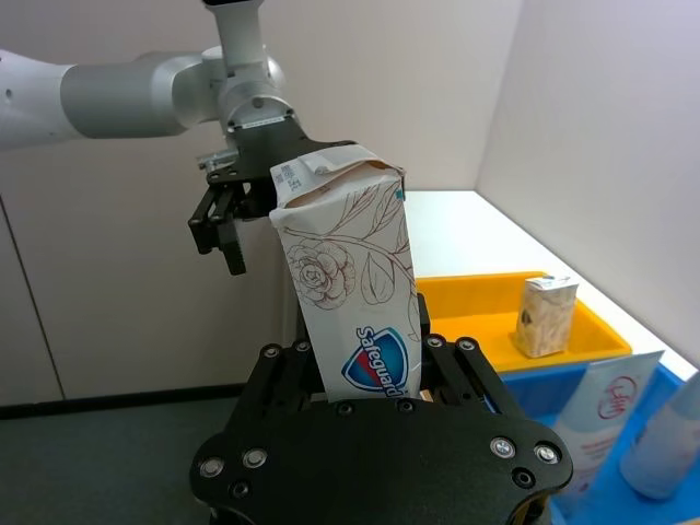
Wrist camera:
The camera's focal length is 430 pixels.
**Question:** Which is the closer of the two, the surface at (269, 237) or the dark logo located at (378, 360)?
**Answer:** I'd say the dark logo located at (378, 360).

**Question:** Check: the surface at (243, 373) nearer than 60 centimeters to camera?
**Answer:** no

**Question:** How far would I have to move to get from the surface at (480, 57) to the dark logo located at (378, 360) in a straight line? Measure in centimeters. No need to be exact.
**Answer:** The distance is about 92 centimeters.

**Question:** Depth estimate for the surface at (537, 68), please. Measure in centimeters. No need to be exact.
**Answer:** Its depth is about 81 centimeters.

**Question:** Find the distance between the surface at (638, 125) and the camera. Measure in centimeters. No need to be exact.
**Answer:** Around 61 centimeters.

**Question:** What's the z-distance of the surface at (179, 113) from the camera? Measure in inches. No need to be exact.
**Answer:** Its depth is about 17 inches.

